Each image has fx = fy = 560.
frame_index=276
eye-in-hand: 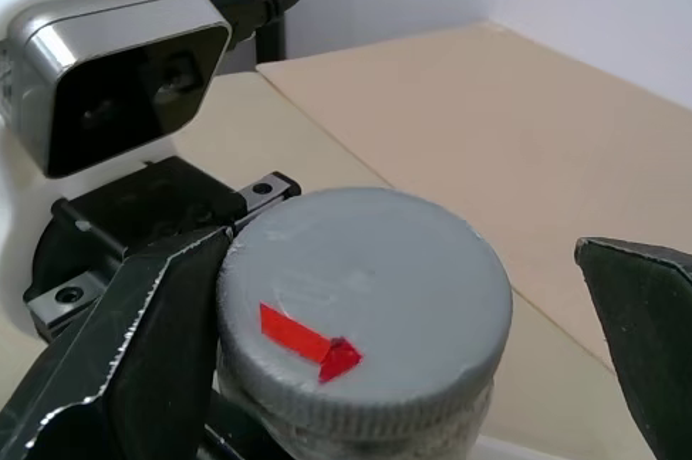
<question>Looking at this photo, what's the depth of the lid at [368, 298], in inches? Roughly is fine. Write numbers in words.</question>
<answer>Three inches</answer>
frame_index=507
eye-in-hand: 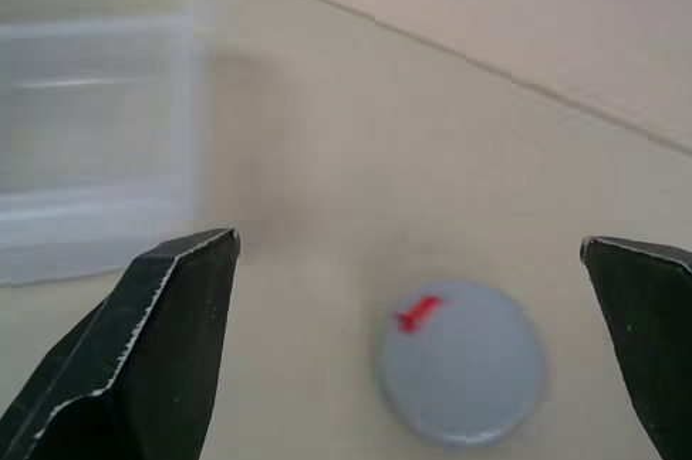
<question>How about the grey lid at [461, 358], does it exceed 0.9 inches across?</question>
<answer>Yes</answer>
